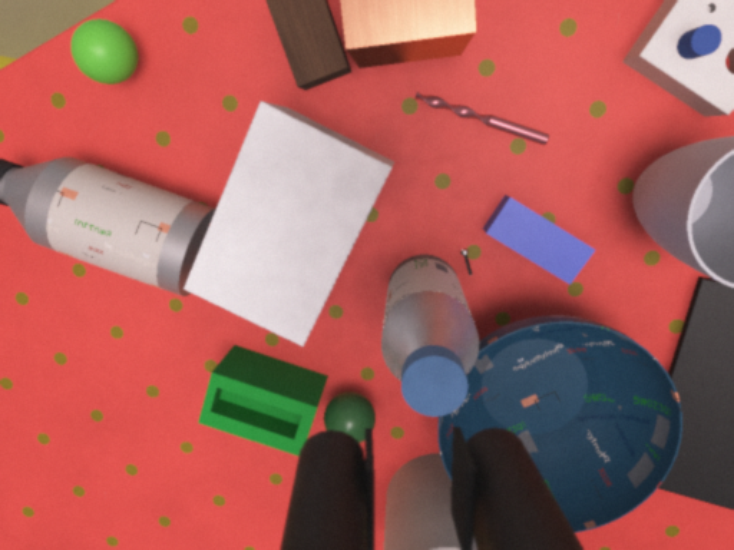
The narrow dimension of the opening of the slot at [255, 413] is 2.0 centimetres.
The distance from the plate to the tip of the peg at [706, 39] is 1.7 centimetres.
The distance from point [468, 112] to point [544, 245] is 10.4 centimetres.
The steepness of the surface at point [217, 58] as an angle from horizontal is 0 degrees.
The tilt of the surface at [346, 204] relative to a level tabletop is 0 degrees.
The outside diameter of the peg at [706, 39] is 1.7 centimetres.
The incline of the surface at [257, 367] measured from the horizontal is 90 degrees.
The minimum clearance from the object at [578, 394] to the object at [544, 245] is 2.5 centimetres.
